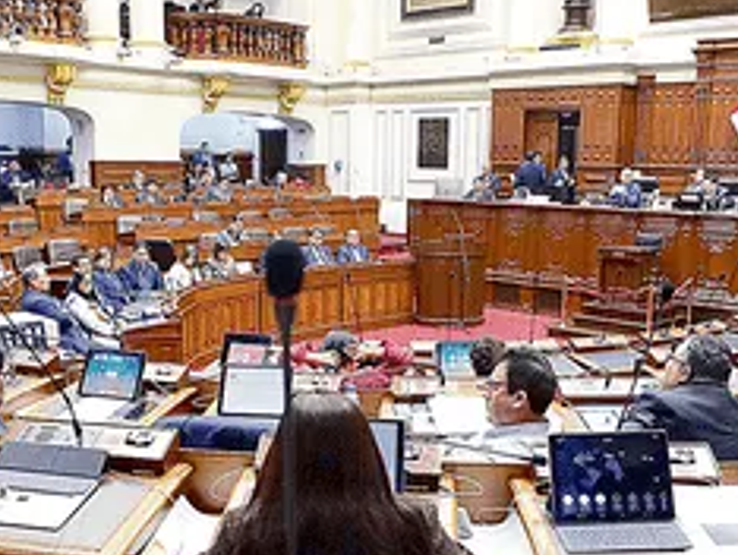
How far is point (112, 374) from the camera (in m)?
3.88
